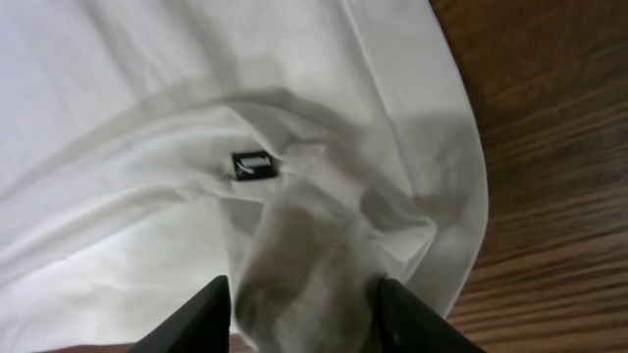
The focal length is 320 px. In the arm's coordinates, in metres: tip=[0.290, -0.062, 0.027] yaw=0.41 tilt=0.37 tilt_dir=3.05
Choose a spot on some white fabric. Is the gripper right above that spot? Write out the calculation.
White fabric: pixel (153, 86)
Going straight down, the gripper lands at: (310, 291)
Error right in the image ≈ -0.086 m
Error up in the image ≈ 0.060 m
Image right, in the arm's axes = (cos(yaw), sin(yaw)) = (cos(0.41), sin(0.41)) = (0.917, 0.399)
Image up, in the arm's axes = (-sin(yaw), cos(yaw)) = (-0.399, 0.917)
Move = error right × image right + error up × image up = -0.086 × (0.917, 0.399) + 0.060 × (-0.399, 0.917) = (-0.103, 0.021) m
Target = tip + move = (0.290, -0.062) + (-0.103, 0.021) = (0.187, -0.041) m
Length of the move = √((-0.103)² + 0.021²) = 0.105 m
Lined up (within 0.02 m)? 0.105 ≥ 0.02, so no
